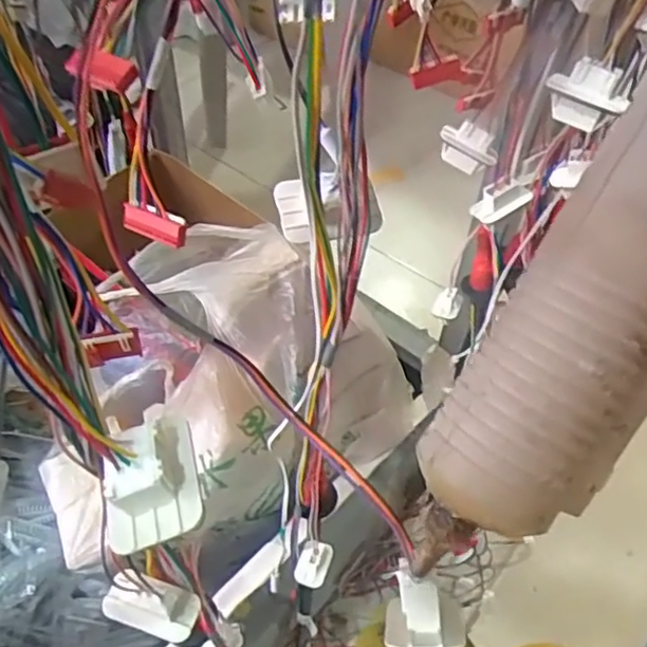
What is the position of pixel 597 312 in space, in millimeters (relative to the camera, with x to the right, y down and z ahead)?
(65, -3, 156)

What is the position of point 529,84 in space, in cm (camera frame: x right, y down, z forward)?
(12.3, -14.3, 39.4)

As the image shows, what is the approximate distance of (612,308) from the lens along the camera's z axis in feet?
0.510

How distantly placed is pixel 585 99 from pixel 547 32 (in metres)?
0.048

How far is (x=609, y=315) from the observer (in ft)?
0.510

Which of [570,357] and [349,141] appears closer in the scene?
[570,357]

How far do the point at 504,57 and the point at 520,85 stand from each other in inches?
0.76

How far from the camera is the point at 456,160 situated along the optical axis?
439 mm

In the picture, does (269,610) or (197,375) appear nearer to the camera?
(197,375)

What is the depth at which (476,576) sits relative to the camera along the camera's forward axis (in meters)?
0.863

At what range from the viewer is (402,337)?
698 mm

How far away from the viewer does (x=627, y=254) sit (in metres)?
0.154

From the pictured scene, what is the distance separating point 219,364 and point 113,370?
0.160 meters

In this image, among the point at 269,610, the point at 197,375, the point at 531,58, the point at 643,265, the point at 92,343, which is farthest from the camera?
the point at 269,610

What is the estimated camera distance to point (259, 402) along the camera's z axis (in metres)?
0.502

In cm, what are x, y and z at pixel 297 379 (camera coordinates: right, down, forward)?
(-2.0, 4.4, 51.6)

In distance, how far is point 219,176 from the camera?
4.810 ft

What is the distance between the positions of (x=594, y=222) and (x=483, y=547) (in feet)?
2.616

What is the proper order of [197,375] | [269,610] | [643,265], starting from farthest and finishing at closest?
[269,610], [197,375], [643,265]

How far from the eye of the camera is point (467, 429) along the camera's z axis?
0.166 metres

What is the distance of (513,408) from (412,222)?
3.503 ft

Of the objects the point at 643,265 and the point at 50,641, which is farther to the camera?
the point at 50,641

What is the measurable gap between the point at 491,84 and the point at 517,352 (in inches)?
11.82
